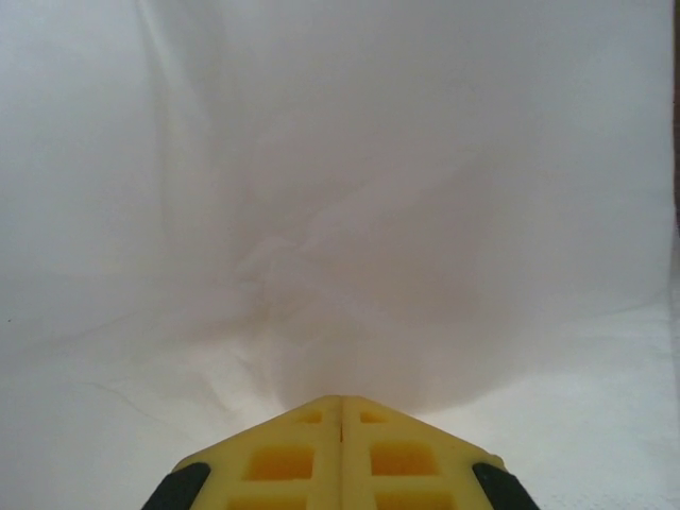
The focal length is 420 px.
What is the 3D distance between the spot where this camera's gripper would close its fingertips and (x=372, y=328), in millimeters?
21

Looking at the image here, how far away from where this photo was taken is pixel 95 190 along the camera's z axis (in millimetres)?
95

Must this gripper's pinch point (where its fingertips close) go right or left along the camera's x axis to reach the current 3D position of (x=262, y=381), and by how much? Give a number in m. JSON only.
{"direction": "left", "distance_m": 0.019}

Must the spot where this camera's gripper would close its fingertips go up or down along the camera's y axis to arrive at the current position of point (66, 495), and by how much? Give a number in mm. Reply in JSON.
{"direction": "down", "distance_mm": 26}

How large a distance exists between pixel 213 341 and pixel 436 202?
0.197 ft

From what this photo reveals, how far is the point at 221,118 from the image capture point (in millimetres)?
90

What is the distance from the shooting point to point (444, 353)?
0.304 feet

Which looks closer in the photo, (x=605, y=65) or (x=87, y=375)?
(x=605, y=65)

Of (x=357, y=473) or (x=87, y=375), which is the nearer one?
(x=357, y=473)

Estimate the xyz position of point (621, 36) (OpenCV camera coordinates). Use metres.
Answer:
(0.054, -0.043, 0.080)

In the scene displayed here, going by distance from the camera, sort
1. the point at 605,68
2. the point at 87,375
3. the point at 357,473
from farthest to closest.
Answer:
the point at 87,375
the point at 605,68
the point at 357,473

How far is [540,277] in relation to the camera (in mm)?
87

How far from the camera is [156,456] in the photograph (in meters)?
0.104

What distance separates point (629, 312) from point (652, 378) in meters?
0.016

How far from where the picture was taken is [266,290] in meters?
0.095

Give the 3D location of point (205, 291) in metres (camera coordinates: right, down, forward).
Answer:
(-0.031, 0.007, 0.097)

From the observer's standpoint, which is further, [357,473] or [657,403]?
[657,403]

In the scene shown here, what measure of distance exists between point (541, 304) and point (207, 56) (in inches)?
3.48

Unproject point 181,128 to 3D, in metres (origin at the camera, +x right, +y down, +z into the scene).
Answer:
(-0.035, -0.029, 0.091)

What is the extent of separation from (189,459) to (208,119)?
6.7 centimetres

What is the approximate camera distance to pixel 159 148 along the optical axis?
0.093m

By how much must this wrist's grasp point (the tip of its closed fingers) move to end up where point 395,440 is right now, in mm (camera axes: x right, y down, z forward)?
(9, -4, -22)

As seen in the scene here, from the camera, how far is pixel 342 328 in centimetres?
9.4

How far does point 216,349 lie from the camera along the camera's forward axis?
9.9 cm

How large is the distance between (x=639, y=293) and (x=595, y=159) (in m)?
0.029

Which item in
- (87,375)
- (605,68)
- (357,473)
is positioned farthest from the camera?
(87,375)

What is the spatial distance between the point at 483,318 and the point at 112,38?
0.100m
